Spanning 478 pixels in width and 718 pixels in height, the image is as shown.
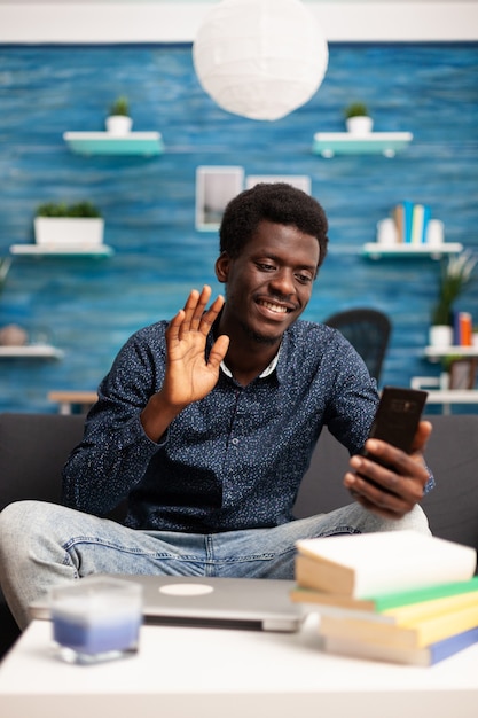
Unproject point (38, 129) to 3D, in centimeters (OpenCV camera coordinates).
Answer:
(-119, -137, 520)

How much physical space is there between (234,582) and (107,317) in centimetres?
413

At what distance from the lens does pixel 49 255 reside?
514 centimetres

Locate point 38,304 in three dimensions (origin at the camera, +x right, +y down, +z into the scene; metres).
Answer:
(-1.19, -0.32, 5.17)

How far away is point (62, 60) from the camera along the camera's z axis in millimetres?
5203

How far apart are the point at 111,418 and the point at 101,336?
3600 mm

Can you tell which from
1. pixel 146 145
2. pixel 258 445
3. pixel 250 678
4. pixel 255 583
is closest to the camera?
pixel 250 678

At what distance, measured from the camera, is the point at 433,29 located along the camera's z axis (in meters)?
5.13

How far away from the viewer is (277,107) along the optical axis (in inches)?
137

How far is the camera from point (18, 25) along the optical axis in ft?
17.0

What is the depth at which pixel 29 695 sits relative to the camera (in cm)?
77

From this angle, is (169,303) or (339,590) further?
(169,303)

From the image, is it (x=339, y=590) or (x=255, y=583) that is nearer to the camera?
(x=339, y=590)

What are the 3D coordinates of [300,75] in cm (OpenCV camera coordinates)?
(23, -106, 327)

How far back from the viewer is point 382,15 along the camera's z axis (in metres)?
5.11

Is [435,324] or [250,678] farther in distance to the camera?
[435,324]

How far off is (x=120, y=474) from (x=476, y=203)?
410 centimetres

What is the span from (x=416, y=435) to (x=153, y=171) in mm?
4289

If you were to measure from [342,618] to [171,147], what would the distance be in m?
4.58

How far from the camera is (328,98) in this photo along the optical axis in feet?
16.9

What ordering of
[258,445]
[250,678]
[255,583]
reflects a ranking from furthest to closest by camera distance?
[258,445]
[255,583]
[250,678]

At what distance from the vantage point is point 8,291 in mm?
5176

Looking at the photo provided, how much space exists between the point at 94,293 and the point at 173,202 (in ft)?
2.35
